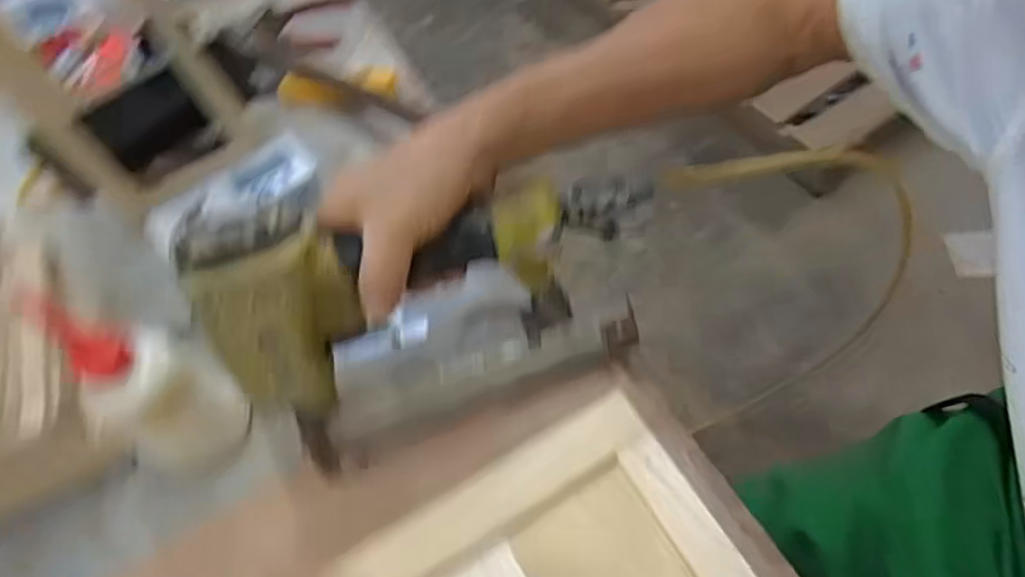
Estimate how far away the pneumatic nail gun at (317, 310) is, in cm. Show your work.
Edge pixels: (170, 245), (652, 197)
True span ≈ 29.2 cm
Span in the image = √((652 - 170)² + (245 - 197)²) = 484 px
Focal length ≈ 690 px
Depth = focal length · true span / span in the image = 690 · 29.2 / 484 = 41.6 cm
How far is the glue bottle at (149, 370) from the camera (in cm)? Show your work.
Edge pixels: (17, 295), (244, 442)
True span ≈ 16.1 cm
Span in the image = √((244 - 17)² + (442 - 295)²) = 270 px
Depth = focal length · true span / span in the image = 690 · 16.1 / 270 = 41.1 cm
